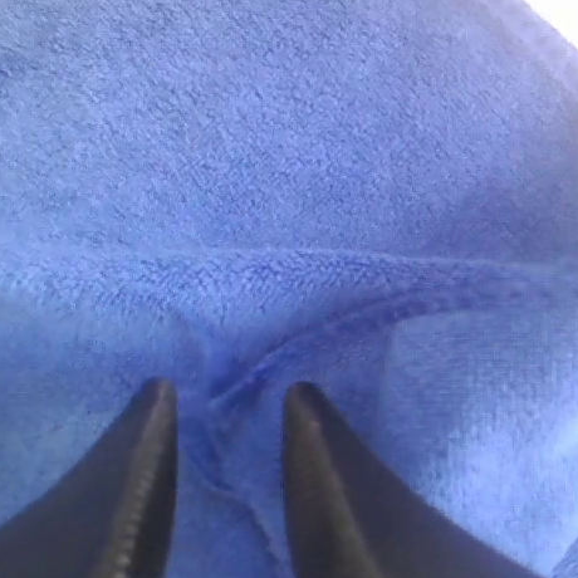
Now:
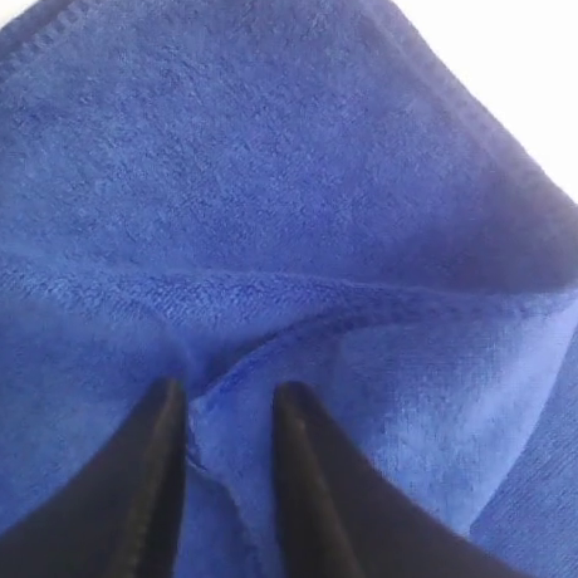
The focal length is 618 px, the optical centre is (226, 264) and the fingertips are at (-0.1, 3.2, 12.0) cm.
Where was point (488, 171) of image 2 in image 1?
[564, 108]
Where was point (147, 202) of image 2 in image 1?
[137, 169]
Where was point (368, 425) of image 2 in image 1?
[426, 447]
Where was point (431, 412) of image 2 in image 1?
[512, 431]
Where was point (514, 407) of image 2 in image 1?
out of view
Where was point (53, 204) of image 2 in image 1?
[25, 175]
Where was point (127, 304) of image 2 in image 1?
[113, 295]
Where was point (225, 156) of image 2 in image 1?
[231, 107]
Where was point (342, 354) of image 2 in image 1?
[394, 352]
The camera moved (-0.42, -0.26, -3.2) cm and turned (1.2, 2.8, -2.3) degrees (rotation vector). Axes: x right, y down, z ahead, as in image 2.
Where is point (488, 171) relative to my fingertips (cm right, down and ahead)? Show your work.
In image 1: (564, 108)
Lens distortion: small
With the camera's turn undone = (564, 108) rotated by (-1.2, -2.8, 2.3) degrees = (530, 138)
Disparity in x = 530 − 488 = 42 px
Pixels from centre = 530 − 226 = 304 px
Depth = (focal length × move right − pixels from centre × move ahead) ÷ disparity = (618 × (-0.42) − 304 × (-3.2)) ÷ 42 = (-259.56 − (-972.8)) ÷ 42 = 713.24 ÷ 42 = 17.0 cm
Right of the camera = (x − centre x) × depth ÷ focal length = (488 − 226) × 17.0 ÷ 618 = 7.2 cm
Down from the camera = (y − centre y) × depth ÷ focal length = (171 − 264) × 17.0 ÷ 618 = -2.6 cm
Offset = (right, down, depth) − fingertips = (7.2, -2.6, 17.0) − (-0.1, 3.2, 12.0) = (7.3, -5.8, 5.0) cm
Would closing now pinch that exact spot? no
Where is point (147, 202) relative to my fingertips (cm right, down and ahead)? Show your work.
In image 1: (137, 169)
Lens distortion: small
With the camera's turn undone = (137, 169) rotated by (-1.2, -2.8, 2.3) degrees = (110, 177)
Disparity in x = 110 − 147 = -37 px
Pixels from centre = 110 − 226 = -116 px
Depth = (focal length × move right − pixels from centre × move ahead) ÷ disparity = (618 × (-0.42) − (-116) × (-3.2)) ÷ (-37) = (-259.56 − 371.2) ÷ (-37) = -630.76 ÷ (-37) = 17.0 cm
Right of the camera = (x − centre x) × depth ÷ focal length = (147 − 226) × 17.0 ÷ 618 = -2.2 cm
Down from the camera = (y − centre y) × depth ÷ focal length = (202 − 264) × 17.0 ÷ 618 = -1.7 cm
Offset = (right, down, depth) − fingertips = (-2.2, -1.7, 17.0) − (-0.1, 3.2, 12.0) = (-2.1, -4.9, 5.0) cm
Would closing now pinch that exact spot? no
